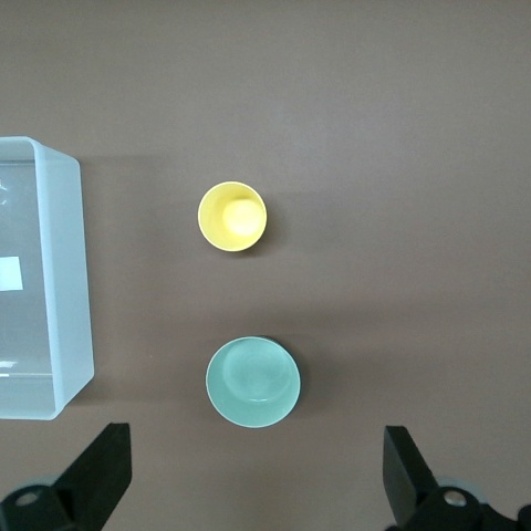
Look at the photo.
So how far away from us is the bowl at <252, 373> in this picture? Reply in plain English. I'd estimate 0.591 meters.
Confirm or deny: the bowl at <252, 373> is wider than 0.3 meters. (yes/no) No.
